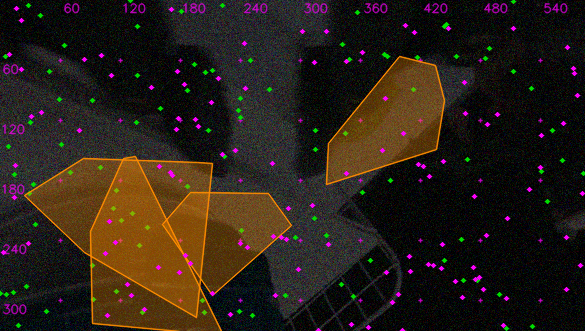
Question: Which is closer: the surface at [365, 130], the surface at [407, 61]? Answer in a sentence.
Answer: Of the surface at [365, 130] and the surface at [407, 61], the shallower in depth is the surface at [407, 61].

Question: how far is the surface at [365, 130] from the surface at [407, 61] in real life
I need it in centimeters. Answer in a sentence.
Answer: The direct distance between the surface at [407, 61] and the surface at [365, 130] works out to 32.8 cm.

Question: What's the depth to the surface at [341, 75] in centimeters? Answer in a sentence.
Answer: The camera is separated from the surface at [341, 75] by 6.3 cm.

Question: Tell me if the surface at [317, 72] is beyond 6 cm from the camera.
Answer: yes

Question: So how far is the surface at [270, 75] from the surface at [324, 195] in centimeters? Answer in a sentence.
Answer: The 3D distance between the surface at [270, 75] and the surface at [324, 195] comes to 26.6 cm.

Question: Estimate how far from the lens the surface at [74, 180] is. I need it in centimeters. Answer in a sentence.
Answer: Looking through the camera, the surface at [74, 180] is about 10.8 cm away.

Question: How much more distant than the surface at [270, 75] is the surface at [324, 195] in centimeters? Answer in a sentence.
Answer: The depth of the surface at [324, 195] minus the depth of the surface at [270, 75] comes out to 19.5 cm.

